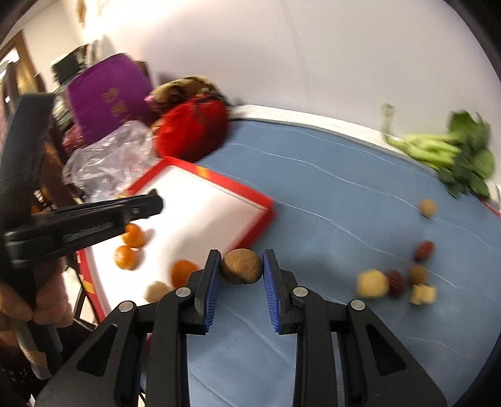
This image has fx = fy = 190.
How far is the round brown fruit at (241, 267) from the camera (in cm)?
11.6
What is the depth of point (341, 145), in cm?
26.8
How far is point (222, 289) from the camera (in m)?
0.191
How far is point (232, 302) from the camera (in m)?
0.178
